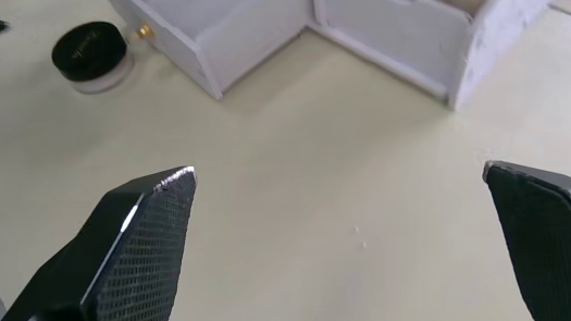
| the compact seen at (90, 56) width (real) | 4.9 centimetres |
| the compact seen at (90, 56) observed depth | 30.7 centimetres |
